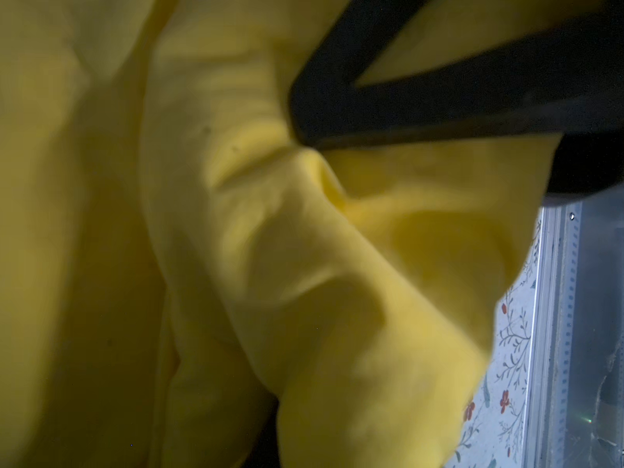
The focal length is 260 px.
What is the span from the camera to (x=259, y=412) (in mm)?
71

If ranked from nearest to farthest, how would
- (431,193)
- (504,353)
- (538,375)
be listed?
(431,193) < (504,353) < (538,375)

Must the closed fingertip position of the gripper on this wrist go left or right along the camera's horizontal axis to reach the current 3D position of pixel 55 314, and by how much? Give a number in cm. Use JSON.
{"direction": "left", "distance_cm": 7.2}

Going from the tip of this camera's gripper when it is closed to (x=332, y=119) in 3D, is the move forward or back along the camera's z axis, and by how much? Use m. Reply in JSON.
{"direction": "back", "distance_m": 0.037}

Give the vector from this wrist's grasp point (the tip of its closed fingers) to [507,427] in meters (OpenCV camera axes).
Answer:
(0.172, 0.118, 0.132)

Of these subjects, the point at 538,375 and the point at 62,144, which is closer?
the point at 62,144

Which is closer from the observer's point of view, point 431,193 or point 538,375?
point 431,193

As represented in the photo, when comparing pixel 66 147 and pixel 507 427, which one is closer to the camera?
pixel 66 147

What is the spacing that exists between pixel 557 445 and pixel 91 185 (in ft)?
1.612

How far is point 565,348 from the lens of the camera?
1.003 ft

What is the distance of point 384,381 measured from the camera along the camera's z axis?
0.161 ft

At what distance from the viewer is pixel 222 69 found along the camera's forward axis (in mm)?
63

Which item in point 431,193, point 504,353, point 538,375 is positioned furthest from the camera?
point 538,375

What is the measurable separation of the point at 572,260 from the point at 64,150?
0.477m

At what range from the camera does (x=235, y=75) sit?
0.205 ft

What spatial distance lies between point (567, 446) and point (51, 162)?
538 mm

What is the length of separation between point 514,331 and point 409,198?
26.2 cm

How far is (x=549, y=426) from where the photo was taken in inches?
10.99

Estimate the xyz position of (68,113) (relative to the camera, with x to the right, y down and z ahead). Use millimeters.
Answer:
(-60, -28, 71)

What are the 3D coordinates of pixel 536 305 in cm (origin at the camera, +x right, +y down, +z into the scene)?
(24.0, 7.2, 25.9)

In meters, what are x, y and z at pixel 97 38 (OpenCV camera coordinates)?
(-0.054, -0.047, 0.072)

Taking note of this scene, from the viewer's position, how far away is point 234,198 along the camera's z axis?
57 millimetres

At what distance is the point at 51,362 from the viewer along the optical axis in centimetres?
7.2

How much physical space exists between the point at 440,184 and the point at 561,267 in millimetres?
368

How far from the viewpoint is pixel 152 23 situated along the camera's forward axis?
0.240 feet

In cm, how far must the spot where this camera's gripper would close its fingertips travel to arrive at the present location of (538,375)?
30.6
